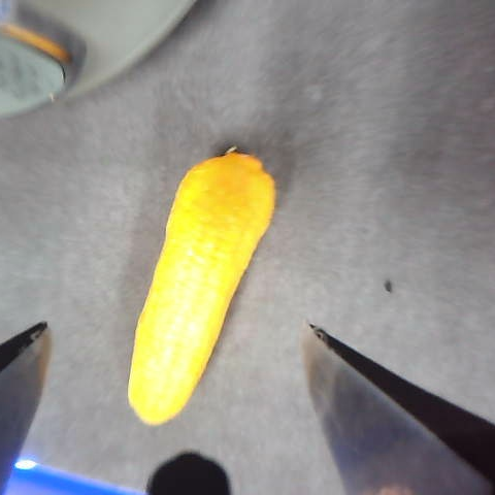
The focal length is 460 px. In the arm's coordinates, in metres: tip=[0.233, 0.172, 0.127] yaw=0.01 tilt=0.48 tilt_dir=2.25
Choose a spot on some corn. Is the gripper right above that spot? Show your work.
Corn: pixel (200, 277)
Going straight down, the gripper lands at: (255, 304)
Gap right in the image ~ -0.020 m
Gap up in the image ~ 0.015 m
Image right, in the arm's axes = (cos(yaw), sin(yaw)) = (cos(0.01), sin(0.01)) = (1.000, 0.010)
Image up, in the arm's axes = (-sin(yaw), cos(yaw)) = (-0.010, 1.000)
Move = gap right * image right + gap up * image up = -0.020 * (1.000, 0.010) + 0.015 * (-0.010, 1.000) = (-0.020, 0.015) m
New position = tip + move = (0.233, 0.172) + (-0.020, 0.015) = (0.213, 0.187) m
Length of the move = sqrt((-0.020)**2 + 0.015**2) = 0.025 m
Lined up (within 0.02 m)? 0.025 >= 0.02, so no
